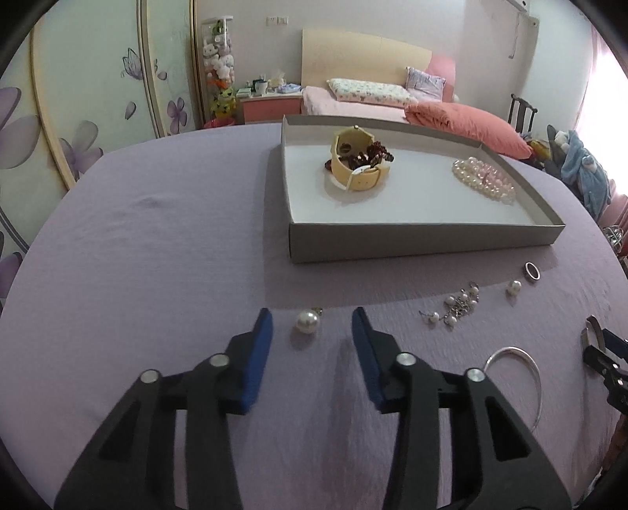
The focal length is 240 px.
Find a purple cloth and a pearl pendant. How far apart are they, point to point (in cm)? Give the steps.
Purple cloth: pixel (162, 257), depth ≈ 15.5 cm
Pearl pendant: pixel (308, 321), depth ≈ 12.5 cm
Gap in the image plane ≈ 11.6 cm
Depth gap = 15.5 − 12.5 = 3.0 cm
Total distance = √(gap in the image plane² + depth gap²) = √(11.6² + 3.0²) = 12.0 cm
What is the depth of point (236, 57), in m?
1.410
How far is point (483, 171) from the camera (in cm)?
24.2
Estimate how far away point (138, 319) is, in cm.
12.2
